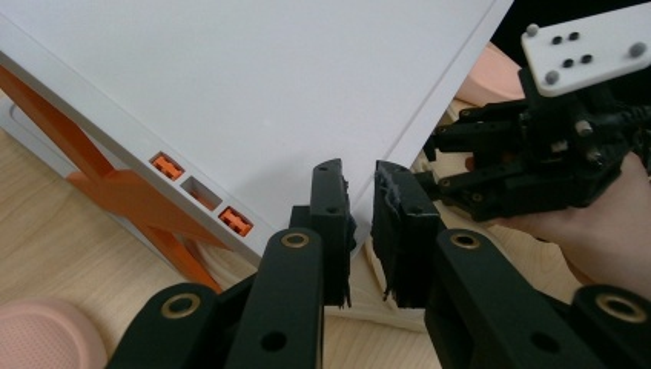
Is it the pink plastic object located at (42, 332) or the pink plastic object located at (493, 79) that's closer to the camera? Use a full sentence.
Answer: Looking at the pink plastic object located at (42, 332) and the pink plastic object located at (493, 79), the camera sits closer to the pink plastic object located at (42, 332).
